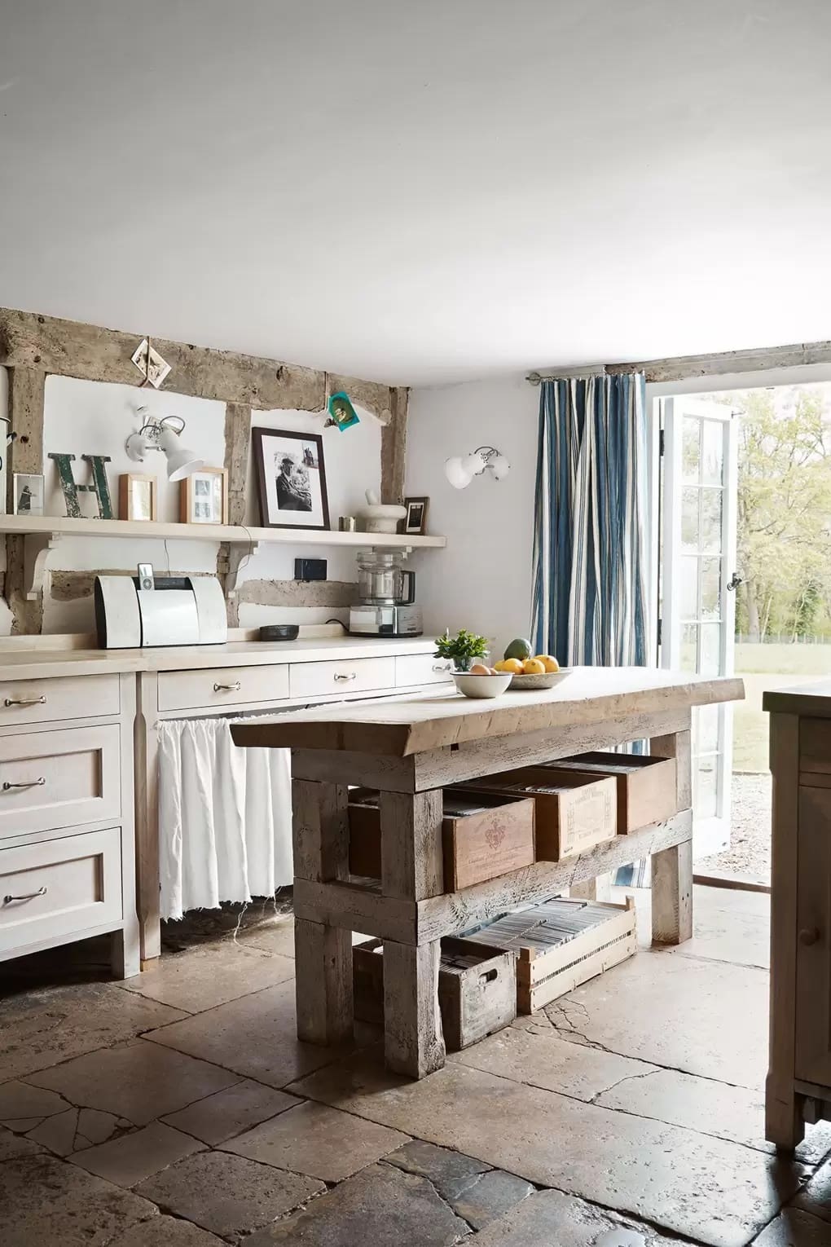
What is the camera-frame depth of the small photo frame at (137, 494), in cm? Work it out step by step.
Edges: (137, 473), (137, 521)
True size parallel to the image plane ≈ 18.9 cm
Apparent size = 521 − 473 = 48 px
Focal length ≈ 1110 px
Distance from the camera = focal length × true size / apparent size = 1110 × 18.9 / 48 = 437.1 cm
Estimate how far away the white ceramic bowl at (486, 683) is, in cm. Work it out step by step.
Edges: (452, 679), (512, 679)
True size parallel to the image plane ≈ 17.5 cm
Apparent size = 512 − 452 = 60 px
Distance from the camera = focal length × true size / apparent size = 1110 × 17.5 / 60 = 323.8 cm
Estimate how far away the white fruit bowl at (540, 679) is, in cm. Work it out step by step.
Edges: (510, 684), (571, 674)
True size parallel to the image plane ≈ 19.3 cm
Apparent size = √((571 − 510)² + (684 − 674)²) = 62 px
Distance from the camera = focal length × true size / apparent size = 1110 × 19.3 / 62 = 345.5 cm
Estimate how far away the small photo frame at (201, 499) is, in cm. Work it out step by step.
Edges: (205, 467), (205, 524)
True size parallel to the image plane ≈ 23.9 cm
Apparent size = 524 − 467 = 57 px
Distance from the camera = focal length × true size / apparent size = 1110 × 23.9 / 57 = 465.4 cm
